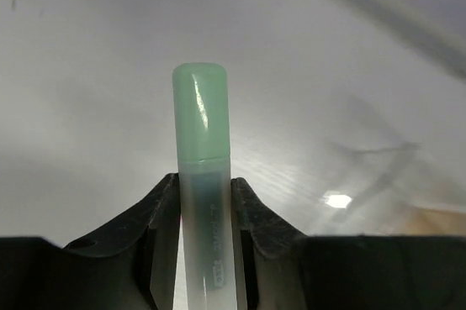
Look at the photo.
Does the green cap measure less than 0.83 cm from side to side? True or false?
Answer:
False
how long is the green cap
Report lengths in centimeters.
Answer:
3.8 cm
